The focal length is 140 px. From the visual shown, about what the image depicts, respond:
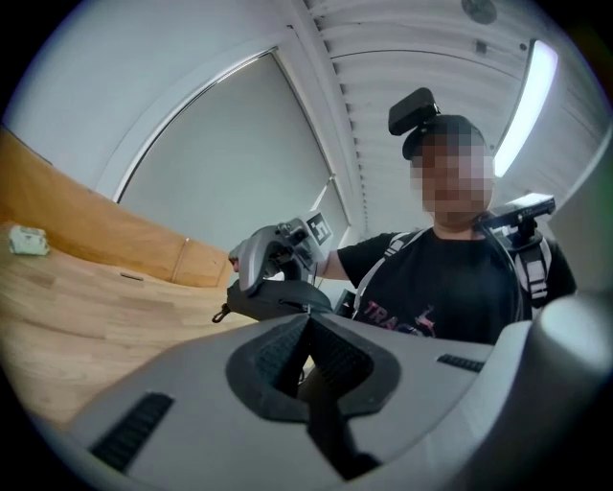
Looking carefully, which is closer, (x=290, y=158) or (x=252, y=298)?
(x=252, y=298)

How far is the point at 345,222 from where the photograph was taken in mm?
3188

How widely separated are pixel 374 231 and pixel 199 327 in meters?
4.146

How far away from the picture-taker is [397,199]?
228.3cm

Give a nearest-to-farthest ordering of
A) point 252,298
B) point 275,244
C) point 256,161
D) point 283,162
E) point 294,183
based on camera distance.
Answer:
1. point 252,298
2. point 275,244
3. point 256,161
4. point 283,162
5. point 294,183

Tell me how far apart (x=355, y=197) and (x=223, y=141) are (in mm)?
2307

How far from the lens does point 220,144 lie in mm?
767

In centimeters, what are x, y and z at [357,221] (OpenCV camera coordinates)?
(121.5, -52.9, 332.2)

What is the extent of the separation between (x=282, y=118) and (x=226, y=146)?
0.600 meters

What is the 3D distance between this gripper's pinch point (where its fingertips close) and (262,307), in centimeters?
5.9

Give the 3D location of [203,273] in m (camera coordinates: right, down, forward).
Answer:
(-0.660, 0.196, 0.801)

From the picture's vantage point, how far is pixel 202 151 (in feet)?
2.291

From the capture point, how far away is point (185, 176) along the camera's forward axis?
0.674m

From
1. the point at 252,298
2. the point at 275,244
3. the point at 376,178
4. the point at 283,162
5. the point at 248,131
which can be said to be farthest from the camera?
the point at 376,178

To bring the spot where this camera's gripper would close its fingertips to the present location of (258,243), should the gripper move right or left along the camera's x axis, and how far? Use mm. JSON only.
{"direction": "left", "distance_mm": 71}

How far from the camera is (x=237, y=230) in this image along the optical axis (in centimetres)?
111.4

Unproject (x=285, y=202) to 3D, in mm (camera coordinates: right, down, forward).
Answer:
(-219, -424, 1479)

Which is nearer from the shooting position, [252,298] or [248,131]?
[252,298]

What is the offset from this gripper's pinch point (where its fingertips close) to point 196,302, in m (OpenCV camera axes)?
(-0.576, 0.254, 0.501)

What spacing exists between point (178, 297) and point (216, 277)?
0.348 metres

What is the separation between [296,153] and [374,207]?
7.085ft

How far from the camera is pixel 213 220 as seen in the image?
0.919m

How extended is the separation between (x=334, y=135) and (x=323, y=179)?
600 mm

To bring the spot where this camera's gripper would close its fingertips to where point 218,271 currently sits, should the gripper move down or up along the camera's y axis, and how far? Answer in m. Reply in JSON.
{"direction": "down", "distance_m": 0.145}

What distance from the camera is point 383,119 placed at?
1205 millimetres

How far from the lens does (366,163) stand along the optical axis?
6.358 ft

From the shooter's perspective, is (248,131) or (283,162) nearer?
(248,131)
